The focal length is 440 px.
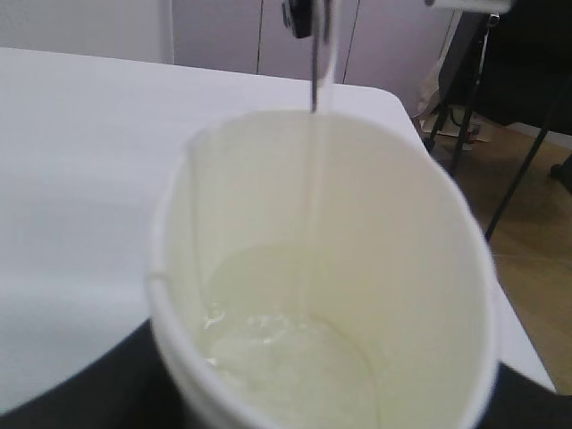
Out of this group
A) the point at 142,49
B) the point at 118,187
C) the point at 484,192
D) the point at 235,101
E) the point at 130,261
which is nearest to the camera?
the point at 130,261

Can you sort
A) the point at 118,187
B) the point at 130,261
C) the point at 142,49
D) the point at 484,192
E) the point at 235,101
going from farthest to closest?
1. the point at 484,192
2. the point at 142,49
3. the point at 235,101
4. the point at 118,187
5. the point at 130,261

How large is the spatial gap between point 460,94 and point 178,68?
1.185 meters

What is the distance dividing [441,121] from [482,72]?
0.933 feet

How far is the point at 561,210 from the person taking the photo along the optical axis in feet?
5.222

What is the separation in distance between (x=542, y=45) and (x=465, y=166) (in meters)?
0.623

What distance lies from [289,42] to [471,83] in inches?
27.85

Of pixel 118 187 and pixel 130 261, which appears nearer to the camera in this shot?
pixel 130 261

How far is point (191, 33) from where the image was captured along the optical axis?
169.7 centimetres

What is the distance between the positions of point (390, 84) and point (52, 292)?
1.797 metres

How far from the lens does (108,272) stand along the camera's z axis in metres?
0.221

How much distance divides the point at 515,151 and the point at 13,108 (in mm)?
2023

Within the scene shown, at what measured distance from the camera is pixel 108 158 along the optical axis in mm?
300

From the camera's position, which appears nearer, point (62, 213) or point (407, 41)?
point (62, 213)

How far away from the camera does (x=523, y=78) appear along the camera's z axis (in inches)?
51.78

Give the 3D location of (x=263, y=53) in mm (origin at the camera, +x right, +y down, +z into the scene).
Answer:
(-90, -581, 1745)

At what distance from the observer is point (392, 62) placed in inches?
70.18

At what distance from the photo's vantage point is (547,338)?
1115 millimetres

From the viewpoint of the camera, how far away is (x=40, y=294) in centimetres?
20.6

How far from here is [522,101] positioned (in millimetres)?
1337

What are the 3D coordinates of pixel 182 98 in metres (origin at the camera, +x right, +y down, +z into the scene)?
(-0.090, -0.089, 0.386)

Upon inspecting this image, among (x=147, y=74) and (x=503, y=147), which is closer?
(x=147, y=74)

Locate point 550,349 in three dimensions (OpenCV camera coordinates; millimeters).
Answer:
(647, 368, 1087)
